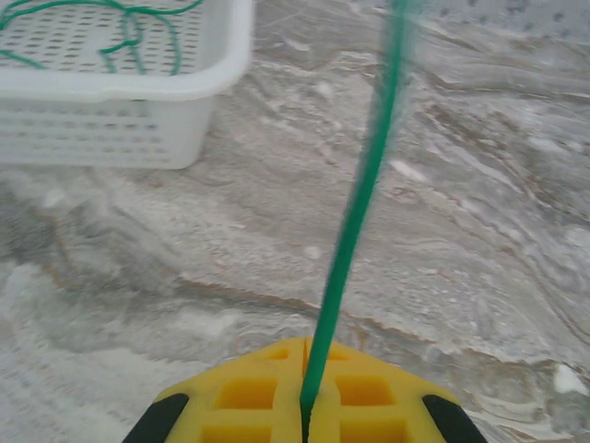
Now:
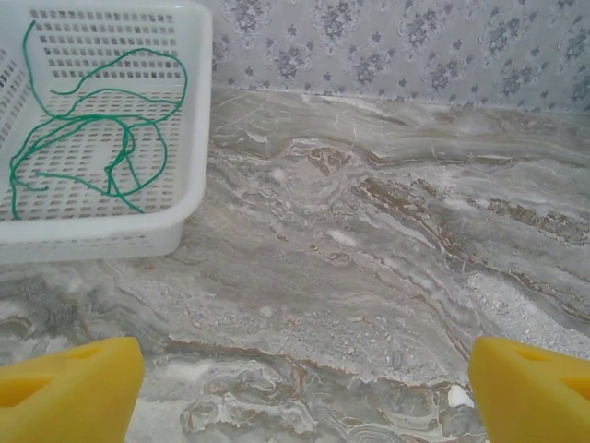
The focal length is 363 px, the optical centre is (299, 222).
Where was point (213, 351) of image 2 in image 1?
[241, 298]
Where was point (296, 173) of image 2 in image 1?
[346, 89]
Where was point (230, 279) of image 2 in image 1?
[263, 207]
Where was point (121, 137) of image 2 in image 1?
[123, 22]
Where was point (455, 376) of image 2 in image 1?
[561, 353]
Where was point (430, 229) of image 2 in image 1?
[515, 170]
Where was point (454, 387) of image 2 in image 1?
[560, 367]
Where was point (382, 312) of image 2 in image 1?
[462, 265]
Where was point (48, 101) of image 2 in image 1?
out of view
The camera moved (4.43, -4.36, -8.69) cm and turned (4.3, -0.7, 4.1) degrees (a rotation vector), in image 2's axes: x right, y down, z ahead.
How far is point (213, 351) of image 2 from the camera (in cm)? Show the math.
Same point in image 1: (241, 298)
Lens distortion: small
With the camera's turn undone = (241, 298) rotated by (-4.3, 0.7, -4.1) degrees = (251, 331)
Disparity in x = 251 − 213 = 38 px
Pixels from centre = 251 − 299 = -48 px
Depth = (focal length × move right − pixels from centre × move ahead) / disparity = (363 × 4.43 − (-48) × (-8.69)) / 38 = (1608.09 − 417.12) / 38 = 1190.97 / 38 = 31.3 cm
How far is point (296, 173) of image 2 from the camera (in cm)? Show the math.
Same point in image 1: (346, 89)
Lens distortion: small
With the camera's turn undone = (346, 89) rotated by (-4.3, 0.7, -4.1) degrees = (341, 116)
Disparity in y = 116 − 173 = -57 px
Pixels from centre = 116 − 222 = -106 px
Depth = (focal length × move down − pixels from centre × move ahead) / disparity = (363 × (-4.36) − (-106) × (-8.69)) / (-57) = (-1582.68 − 921.14) / (-57) = -2503.82 / (-57) = 43.9 cm
